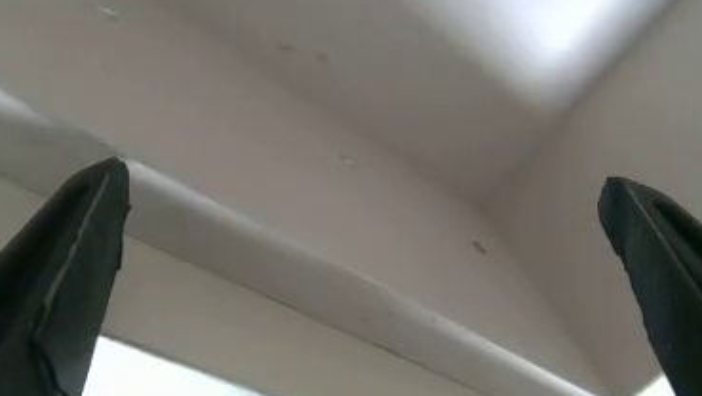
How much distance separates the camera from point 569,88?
30.8 centimetres

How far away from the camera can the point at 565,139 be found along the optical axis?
302 millimetres

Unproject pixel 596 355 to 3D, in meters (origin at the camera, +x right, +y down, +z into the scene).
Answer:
(0.091, 0.059, 0.233)

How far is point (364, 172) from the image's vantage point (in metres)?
0.24

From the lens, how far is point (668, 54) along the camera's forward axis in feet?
0.92

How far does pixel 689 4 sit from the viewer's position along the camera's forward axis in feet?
0.93

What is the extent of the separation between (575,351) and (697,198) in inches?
2.88

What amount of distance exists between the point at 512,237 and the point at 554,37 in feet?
0.32

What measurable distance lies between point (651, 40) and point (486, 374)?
7.36 inches

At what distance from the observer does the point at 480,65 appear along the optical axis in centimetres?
29.9

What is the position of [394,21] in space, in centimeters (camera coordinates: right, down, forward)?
(1.9, -7.8, 28.0)

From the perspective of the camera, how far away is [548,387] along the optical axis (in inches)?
7.87

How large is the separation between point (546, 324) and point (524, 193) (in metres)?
0.09

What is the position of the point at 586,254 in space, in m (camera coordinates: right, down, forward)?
(0.097, 0.023, 0.260)

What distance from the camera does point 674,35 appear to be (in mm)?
282

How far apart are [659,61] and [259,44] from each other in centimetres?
17.6

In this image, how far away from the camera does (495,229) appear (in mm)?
303
